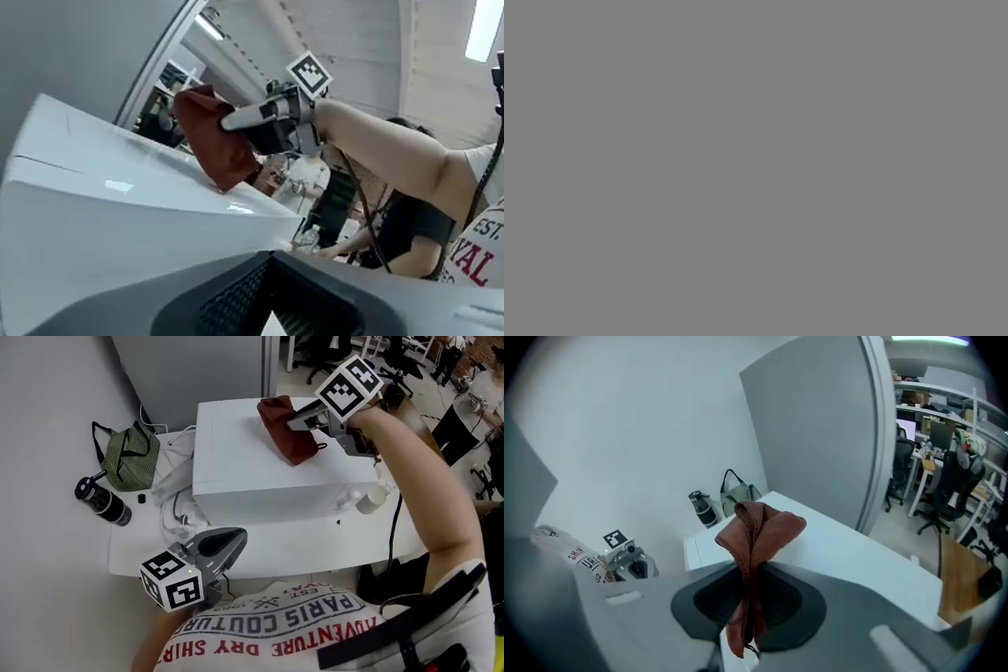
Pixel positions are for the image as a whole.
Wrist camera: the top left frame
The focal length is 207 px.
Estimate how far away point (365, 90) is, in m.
3.111
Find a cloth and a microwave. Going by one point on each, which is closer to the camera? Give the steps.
Cloth: at (212, 137), depth ≈ 29.2 cm
Microwave: at (102, 221), depth ≈ 11.4 cm
Depths: 11.4 < 29.2
Answer: microwave
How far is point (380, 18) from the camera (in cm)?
173.6
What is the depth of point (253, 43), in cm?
330.0
